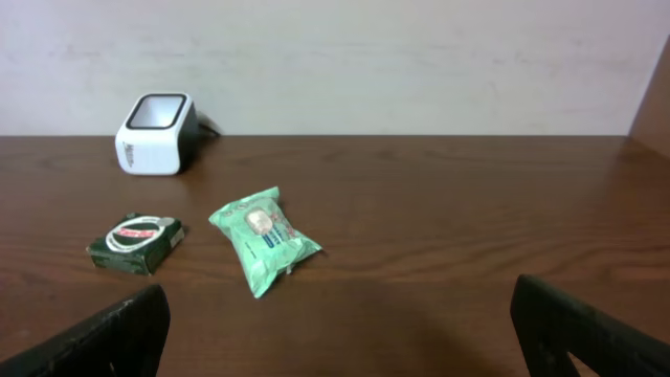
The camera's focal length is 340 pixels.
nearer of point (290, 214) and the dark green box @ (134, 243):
dark green box @ (134, 243)
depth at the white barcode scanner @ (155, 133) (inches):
18.2
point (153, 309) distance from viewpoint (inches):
3.4
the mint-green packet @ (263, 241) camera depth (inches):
12.5
